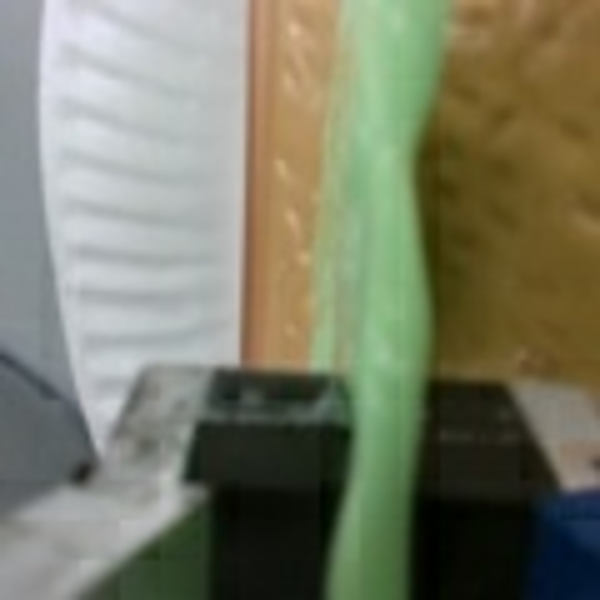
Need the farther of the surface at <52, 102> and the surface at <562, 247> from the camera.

The surface at <52, 102>.

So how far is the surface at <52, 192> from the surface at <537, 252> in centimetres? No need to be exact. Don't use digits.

Nine centimetres.

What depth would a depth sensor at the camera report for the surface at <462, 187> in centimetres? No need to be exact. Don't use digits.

Nine centimetres.

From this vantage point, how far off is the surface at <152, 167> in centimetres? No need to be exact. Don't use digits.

Thirteen centimetres.

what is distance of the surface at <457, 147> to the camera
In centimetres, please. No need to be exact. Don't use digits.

Nine centimetres.

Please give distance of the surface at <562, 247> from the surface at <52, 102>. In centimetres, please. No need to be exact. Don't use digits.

Nine centimetres.

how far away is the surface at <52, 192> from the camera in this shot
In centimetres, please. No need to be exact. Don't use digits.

Fourteen centimetres.

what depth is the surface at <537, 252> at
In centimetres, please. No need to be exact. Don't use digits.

Nine centimetres.

